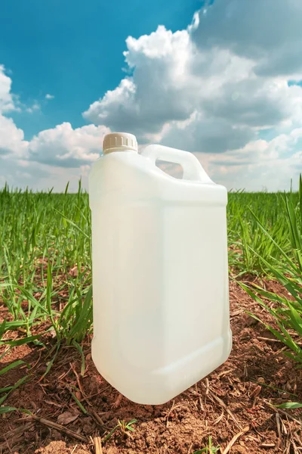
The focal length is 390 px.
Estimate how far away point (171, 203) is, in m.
0.441
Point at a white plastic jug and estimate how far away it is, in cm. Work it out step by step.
Location: (157, 272)
Edge pixels: (148, 147), (166, 401)
Apparent span = √((166 - 148)² + (401 - 147)²) = 255 px
Actual span ≈ 29.6 cm
Depth = focal length × actual span / apparent span = 390 × 29.6 / 255 = 45.3 cm
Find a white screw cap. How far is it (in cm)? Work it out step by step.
Location: (119, 142)
Edge pixels: (103, 144), (137, 141)
Apparent span = √((137 - 103)² + (144 - 141)²) = 34 px
Actual span ≈ 3.9 cm
Depth = focal length × actual span / apparent span = 390 × 3.9 / 34 = 44.7 cm
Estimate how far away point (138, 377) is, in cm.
45.1
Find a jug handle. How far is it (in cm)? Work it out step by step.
Location: (179, 159)
Edge pixels: (146, 147), (212, 181)
Apparent span = √((212 - 146)² + (181 - 147)²) = 74 px
Actual span ≈ 10.4 cm
Depth = focal length × actual span / apparent span = 390 × 10.4 / 74 = 54.8 cm
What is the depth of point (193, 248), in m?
0.473
